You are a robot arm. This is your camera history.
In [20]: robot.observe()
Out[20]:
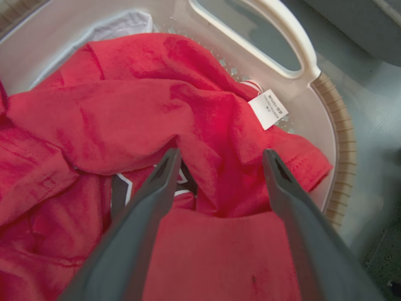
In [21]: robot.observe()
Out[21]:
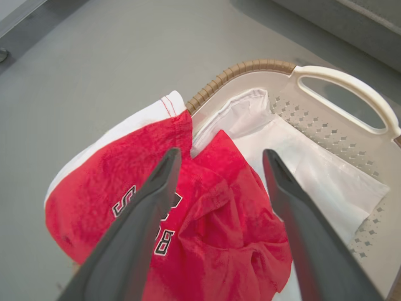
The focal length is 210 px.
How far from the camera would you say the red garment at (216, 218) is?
19.0 cm
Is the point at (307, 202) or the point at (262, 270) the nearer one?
the point at (307, 202)
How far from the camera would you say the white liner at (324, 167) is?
24.7 cm
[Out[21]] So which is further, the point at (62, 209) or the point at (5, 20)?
the point at (5, 20)
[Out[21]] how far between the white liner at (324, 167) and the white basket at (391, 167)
7.1 cm
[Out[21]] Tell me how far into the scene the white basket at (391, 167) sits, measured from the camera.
18.5 cm
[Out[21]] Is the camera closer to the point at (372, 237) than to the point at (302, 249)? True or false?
false
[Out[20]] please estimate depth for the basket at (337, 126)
13.7 cm
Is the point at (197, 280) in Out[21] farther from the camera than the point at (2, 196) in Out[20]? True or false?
true
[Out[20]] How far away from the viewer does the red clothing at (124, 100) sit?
13.9 cm
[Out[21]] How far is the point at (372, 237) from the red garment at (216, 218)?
16.1 cm
